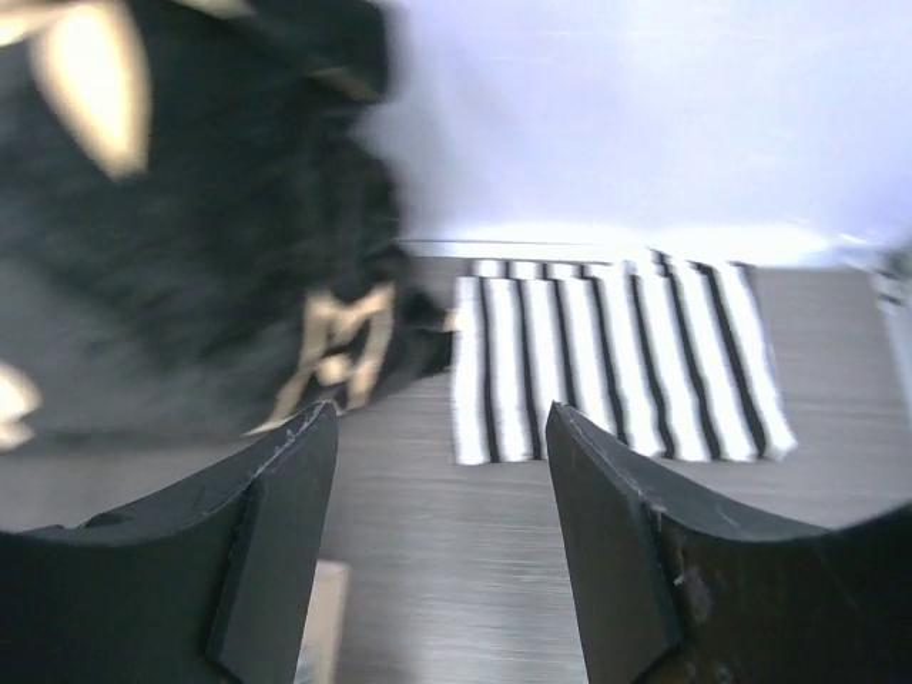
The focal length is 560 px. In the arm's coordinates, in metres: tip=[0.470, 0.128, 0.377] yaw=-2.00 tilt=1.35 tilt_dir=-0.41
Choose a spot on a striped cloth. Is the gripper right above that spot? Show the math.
Striped cloth: pixel (612, 358)
Spot straight below the gripper: (477, 563)
Gap right in the picture ≈ 0.129 m
Gap up in the picture ≈ 0.177 m
Picture right, in the arm's axes = (cos(yaw), sin(yaw)) = (cos(-2.00), sin(-2.00)) = (-0.416, -0.909)
Picture up, in the arm's axes = (-sin(yaw), cos(yaw)) = (0.909, -0.416)
Move = gap right · picture right + gap up · picture up = 0.129 · (-0.416, -0.909) + 0.177 · (0.909, -0.416) = (0.107, -0.191) m
Goal = tip + move = (0.470, 0.128) + (0.107, -0.191) = (0.577, -0.063) m
Distance to move = √(0.107² + (-0.191)²) = 0.219 m
Lined up (within 0.02 m)? 0.219 ≥ 0.02, so no
